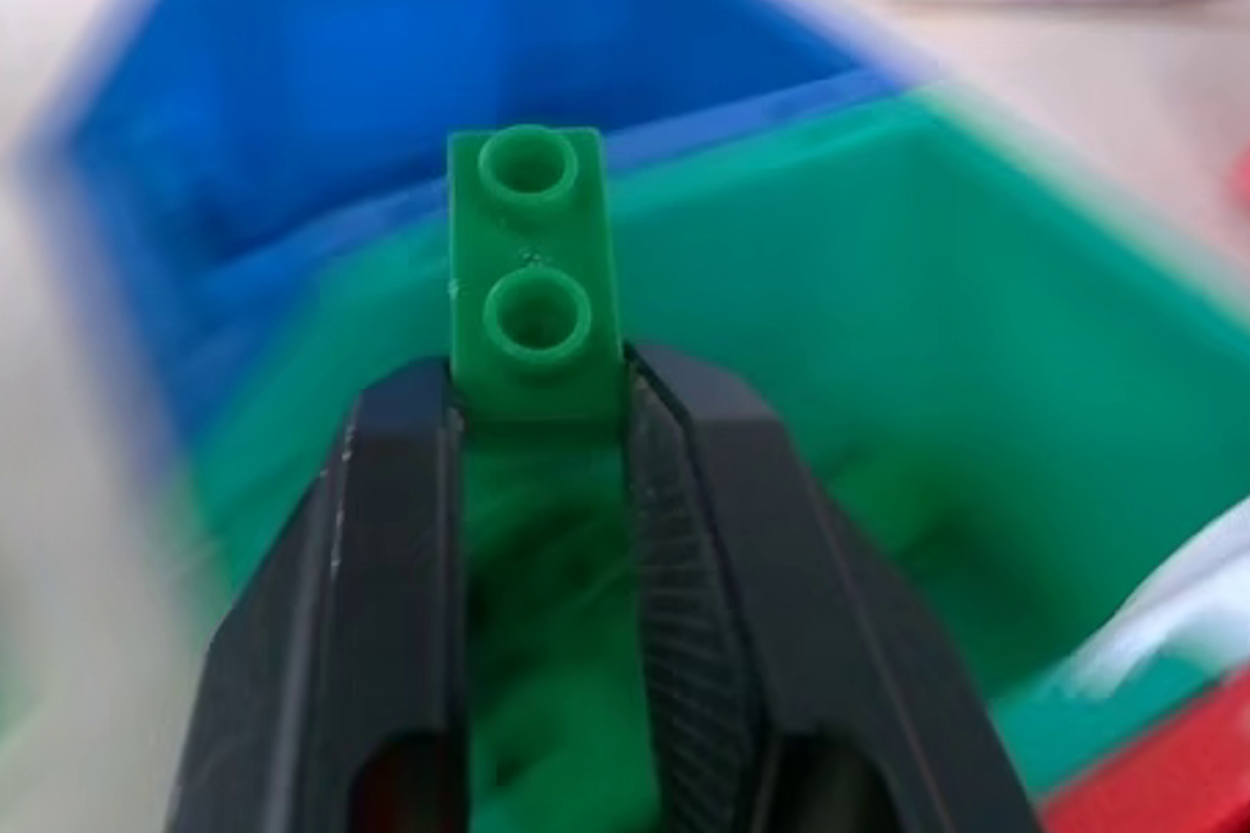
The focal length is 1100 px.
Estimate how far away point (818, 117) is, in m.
0.216
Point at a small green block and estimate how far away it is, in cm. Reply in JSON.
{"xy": [531, 244], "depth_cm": 10.3}
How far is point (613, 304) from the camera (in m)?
0.098
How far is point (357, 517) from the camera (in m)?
0.067
